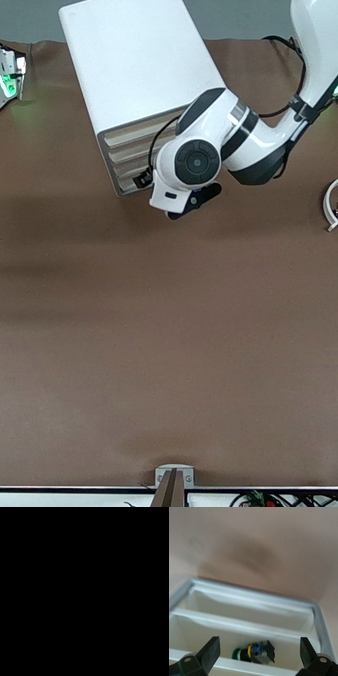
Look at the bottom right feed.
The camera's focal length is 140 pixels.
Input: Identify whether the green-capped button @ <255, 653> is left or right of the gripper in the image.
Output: left
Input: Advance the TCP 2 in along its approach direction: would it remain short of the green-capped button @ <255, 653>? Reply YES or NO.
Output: YES
